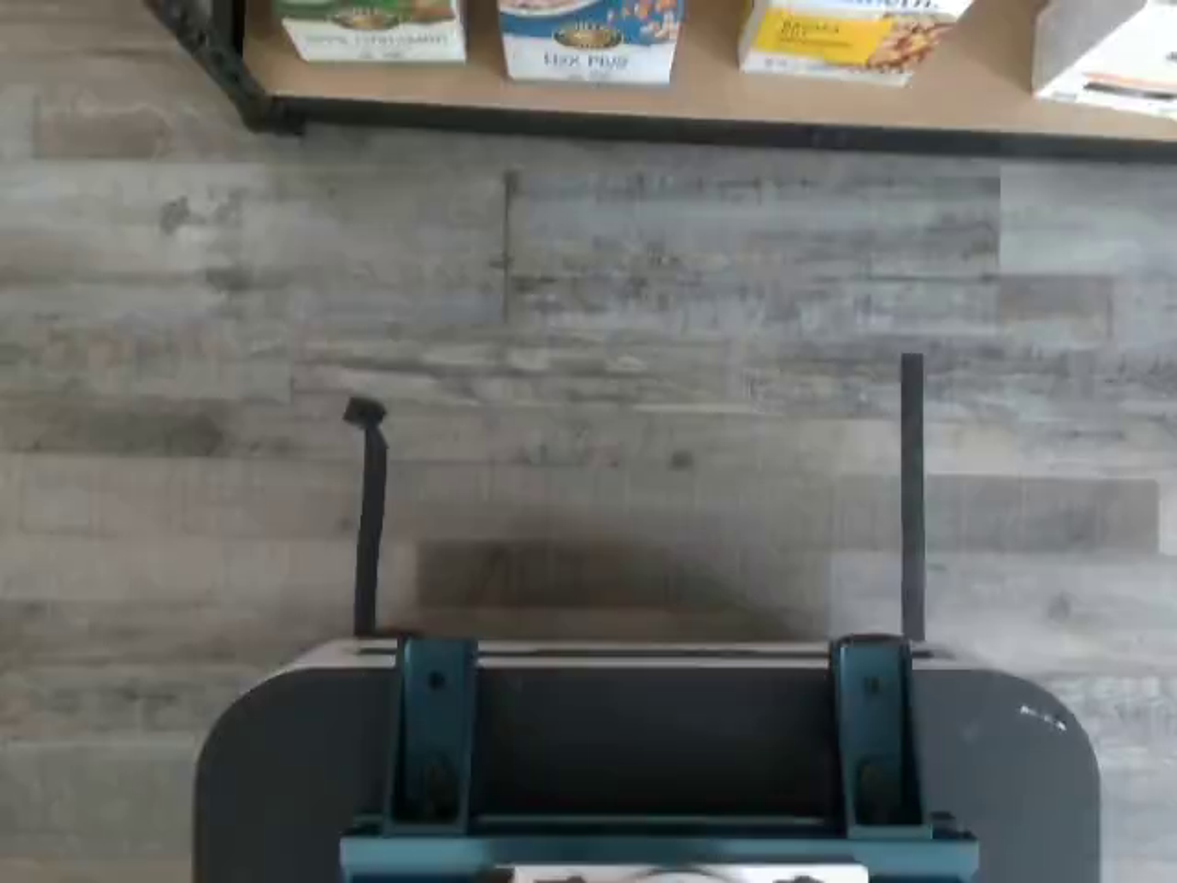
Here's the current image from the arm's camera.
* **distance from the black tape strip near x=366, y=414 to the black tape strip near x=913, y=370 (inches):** 18.4
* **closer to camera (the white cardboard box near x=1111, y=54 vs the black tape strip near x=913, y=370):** white cardboard box
